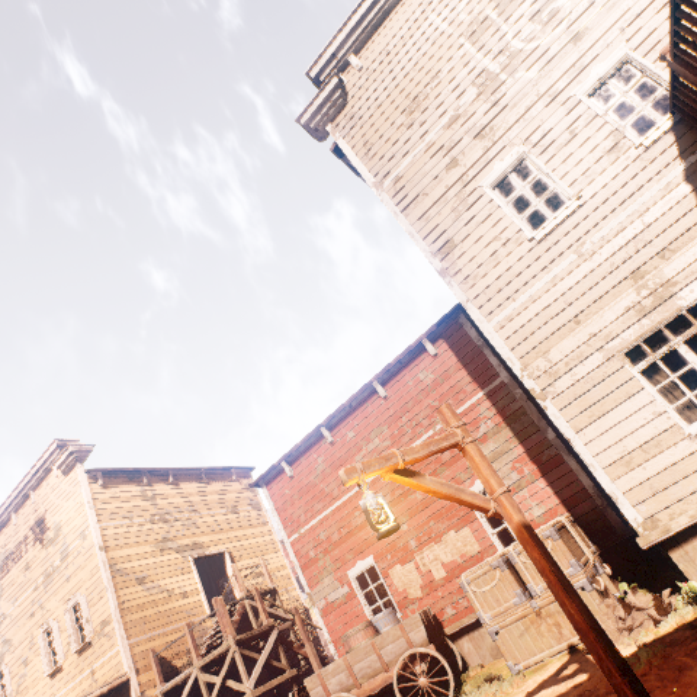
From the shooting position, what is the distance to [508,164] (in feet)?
28.1

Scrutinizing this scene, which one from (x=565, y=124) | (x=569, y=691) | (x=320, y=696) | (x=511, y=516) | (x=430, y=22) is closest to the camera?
(x=511, y=516)

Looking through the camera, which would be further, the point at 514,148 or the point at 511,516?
the point at 514,148

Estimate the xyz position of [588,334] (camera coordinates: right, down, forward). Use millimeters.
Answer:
(3792, -188, 7202)

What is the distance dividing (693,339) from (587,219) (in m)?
12.1

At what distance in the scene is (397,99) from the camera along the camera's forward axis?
10.5 metres

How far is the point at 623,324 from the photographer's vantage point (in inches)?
274

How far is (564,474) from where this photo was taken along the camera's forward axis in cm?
953

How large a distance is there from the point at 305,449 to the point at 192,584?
25.7 ft

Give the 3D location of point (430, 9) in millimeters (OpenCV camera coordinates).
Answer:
(1759, -7041, 10433)

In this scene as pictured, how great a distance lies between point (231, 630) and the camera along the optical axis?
12.2m

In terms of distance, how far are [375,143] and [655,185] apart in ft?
18.6

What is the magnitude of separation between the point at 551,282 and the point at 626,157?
218 cm

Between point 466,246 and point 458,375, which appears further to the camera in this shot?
point 458,375

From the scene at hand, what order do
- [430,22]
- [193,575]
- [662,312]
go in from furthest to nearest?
[193,575] > [430,22] > [662,312]

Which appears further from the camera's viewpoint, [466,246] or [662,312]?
[466,246]

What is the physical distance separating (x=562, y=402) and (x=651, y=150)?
4111 millimetres

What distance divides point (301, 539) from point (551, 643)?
7598 mm

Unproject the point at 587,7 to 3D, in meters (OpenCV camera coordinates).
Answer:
(4.12, -5.78, 8.40)

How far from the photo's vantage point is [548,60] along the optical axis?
28.3 feet

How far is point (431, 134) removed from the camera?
9.73 m

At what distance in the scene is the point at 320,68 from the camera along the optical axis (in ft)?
38.1

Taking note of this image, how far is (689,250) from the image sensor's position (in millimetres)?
6686
